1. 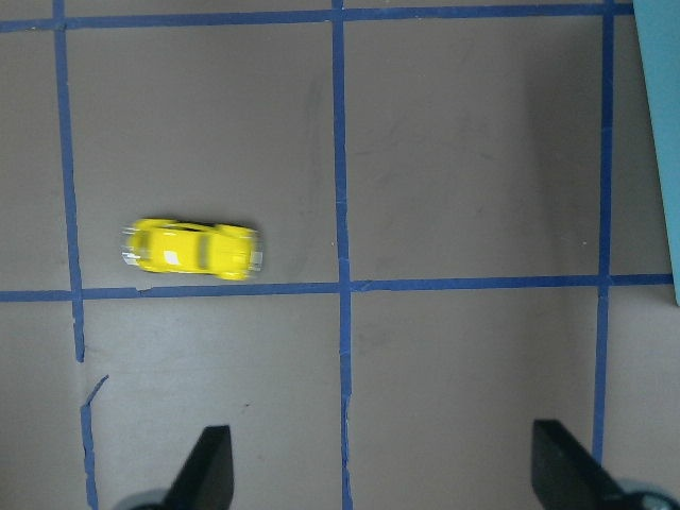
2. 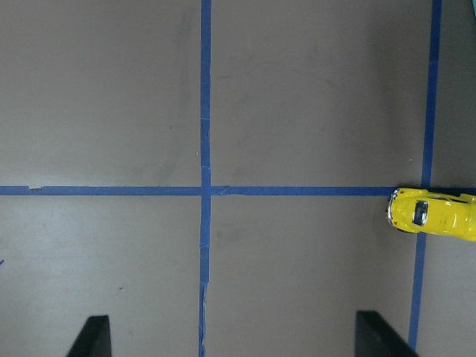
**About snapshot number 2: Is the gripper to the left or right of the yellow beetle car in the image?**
Left.

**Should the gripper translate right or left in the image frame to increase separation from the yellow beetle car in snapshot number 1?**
Right.

